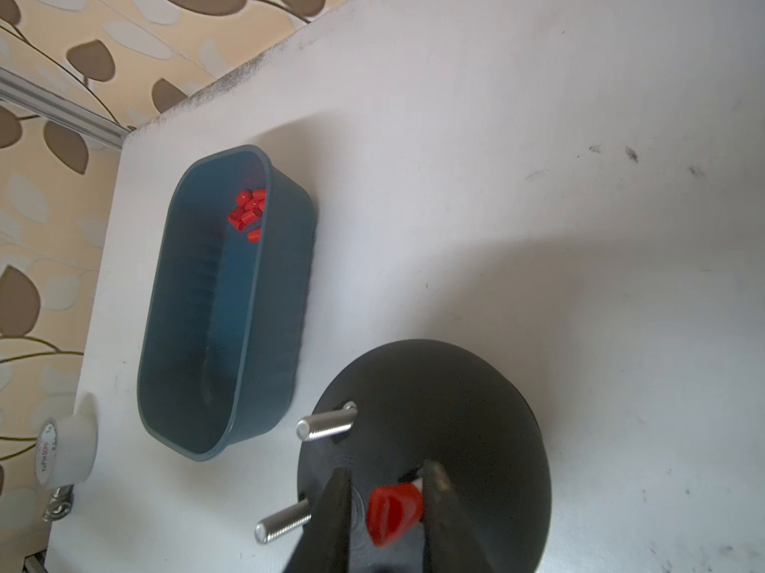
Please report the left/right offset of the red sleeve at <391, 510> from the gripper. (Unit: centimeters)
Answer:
Around 0.2 cm to the right.
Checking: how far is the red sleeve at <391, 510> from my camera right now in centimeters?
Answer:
I'd estimate 8.9 cm.
